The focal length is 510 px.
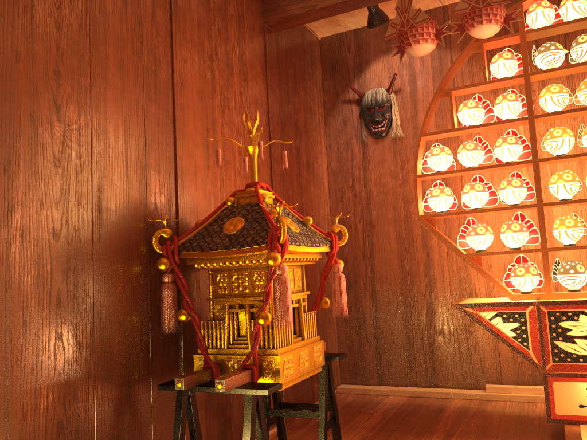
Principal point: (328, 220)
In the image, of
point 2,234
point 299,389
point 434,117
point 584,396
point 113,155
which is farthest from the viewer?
point 434,117

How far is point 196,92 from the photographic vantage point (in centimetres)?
233

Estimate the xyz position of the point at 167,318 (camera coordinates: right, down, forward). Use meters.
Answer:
(-0.61, 0.37, 1.91)

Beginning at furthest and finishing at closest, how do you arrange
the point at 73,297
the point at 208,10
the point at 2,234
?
the point at 208,10, the point at 73,297, the point at 2,234

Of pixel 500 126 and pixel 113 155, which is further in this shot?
pixel 500 126

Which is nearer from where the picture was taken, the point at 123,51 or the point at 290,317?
the point at 290,317

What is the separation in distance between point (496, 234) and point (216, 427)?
6.48 ft

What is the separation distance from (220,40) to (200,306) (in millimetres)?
1323

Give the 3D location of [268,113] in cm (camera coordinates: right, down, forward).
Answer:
(-35, -62, 292)

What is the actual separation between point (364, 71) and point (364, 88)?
0.12 m

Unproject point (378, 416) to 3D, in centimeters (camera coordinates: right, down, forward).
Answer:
(27, 109, 280)

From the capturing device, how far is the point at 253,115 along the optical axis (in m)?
2.77

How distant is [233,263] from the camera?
6.25ft

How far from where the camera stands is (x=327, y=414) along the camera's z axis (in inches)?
86.1

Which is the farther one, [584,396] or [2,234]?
[584,396]

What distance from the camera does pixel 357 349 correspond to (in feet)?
11.4

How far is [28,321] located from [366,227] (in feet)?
7.64

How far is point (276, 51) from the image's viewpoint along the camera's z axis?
308cm

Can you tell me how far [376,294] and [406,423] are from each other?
3.17 feet

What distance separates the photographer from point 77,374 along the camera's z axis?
162 centimetres

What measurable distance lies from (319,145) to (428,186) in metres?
0.81

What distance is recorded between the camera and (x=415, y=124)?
3410 mm

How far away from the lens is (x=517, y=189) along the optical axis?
2.52 meters
